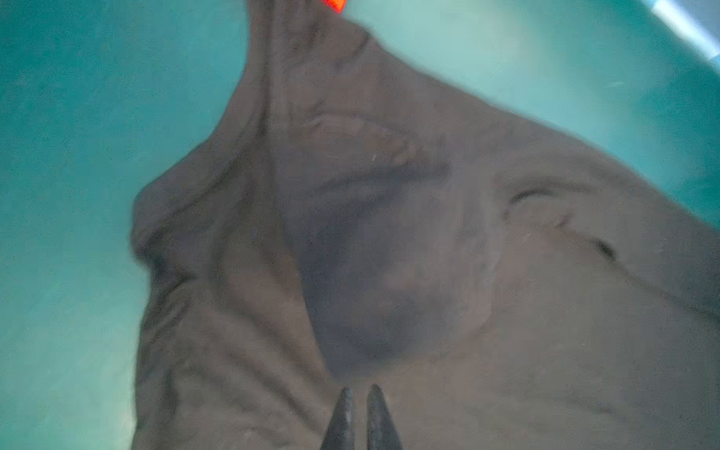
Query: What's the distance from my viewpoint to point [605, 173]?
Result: 0.287 m
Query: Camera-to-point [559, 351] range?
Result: 0.248 m
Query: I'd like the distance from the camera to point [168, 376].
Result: 0.163 m
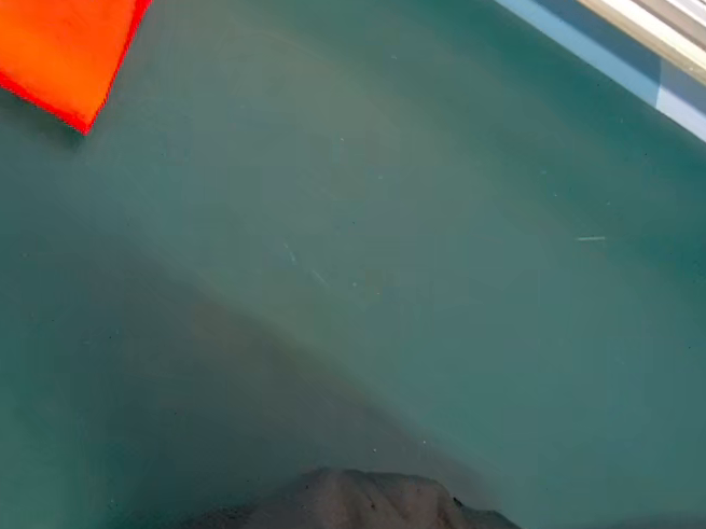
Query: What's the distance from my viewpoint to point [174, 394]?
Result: 0.320 m
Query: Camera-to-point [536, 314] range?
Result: 0.458 m
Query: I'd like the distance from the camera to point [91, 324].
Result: 0.306 m
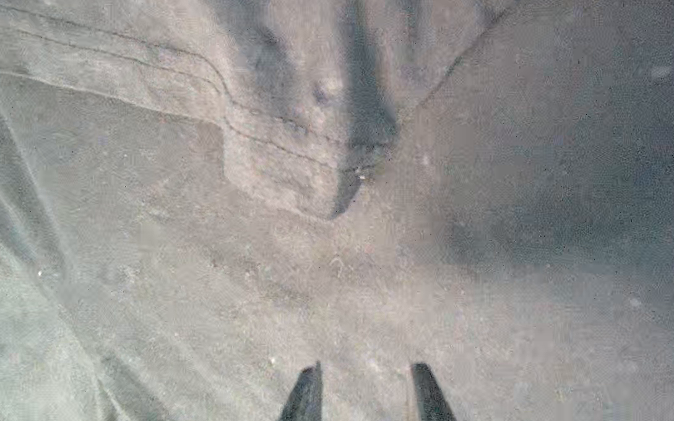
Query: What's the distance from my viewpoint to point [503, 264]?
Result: 0.113 m
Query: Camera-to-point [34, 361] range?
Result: 0.219 m
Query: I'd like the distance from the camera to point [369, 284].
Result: 0.131 m
